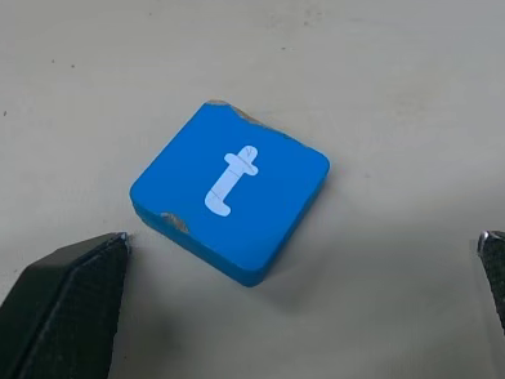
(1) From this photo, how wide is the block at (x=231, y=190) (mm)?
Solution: roughly 31 millimeters
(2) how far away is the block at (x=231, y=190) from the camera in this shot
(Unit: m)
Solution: 0.101 meters from the camera.
